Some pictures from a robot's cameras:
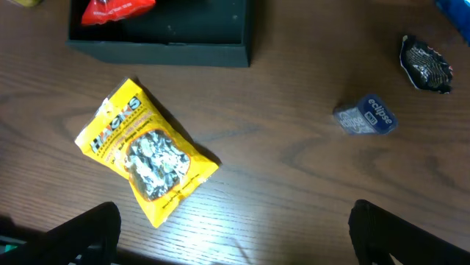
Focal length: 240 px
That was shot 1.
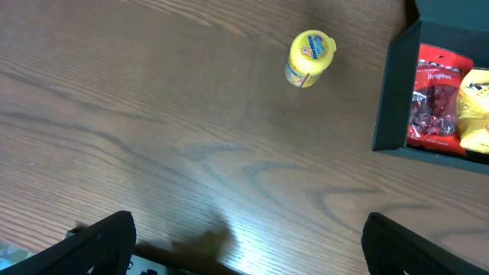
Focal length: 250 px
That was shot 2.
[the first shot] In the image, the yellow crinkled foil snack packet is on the left.
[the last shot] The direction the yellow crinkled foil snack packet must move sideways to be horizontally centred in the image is left.
